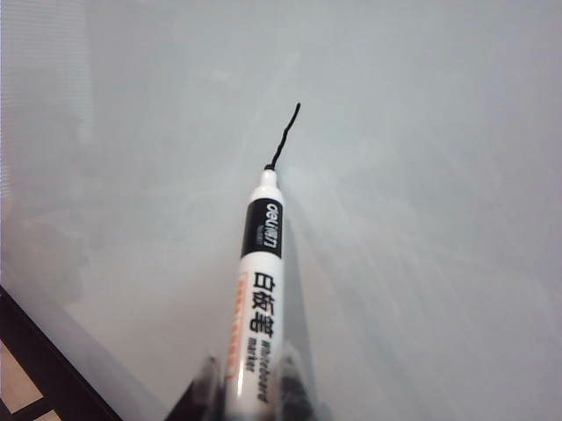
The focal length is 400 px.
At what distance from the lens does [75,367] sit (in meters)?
0.419

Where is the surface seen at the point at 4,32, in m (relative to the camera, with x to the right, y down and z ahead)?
(-0.308, -0.194, 0.434)

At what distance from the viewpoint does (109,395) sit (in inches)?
14.34

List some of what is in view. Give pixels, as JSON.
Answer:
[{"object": "pen", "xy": [256, 294]}]

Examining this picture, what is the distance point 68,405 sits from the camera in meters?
0.395

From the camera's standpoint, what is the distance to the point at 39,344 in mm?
468

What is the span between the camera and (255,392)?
8.2cm

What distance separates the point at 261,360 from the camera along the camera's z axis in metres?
0.089

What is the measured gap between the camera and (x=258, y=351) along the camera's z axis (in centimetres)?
9.0

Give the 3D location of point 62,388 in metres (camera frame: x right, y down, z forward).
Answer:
(-0.232, 0.186, 0.415)

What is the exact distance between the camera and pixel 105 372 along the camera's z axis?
365 millimetres
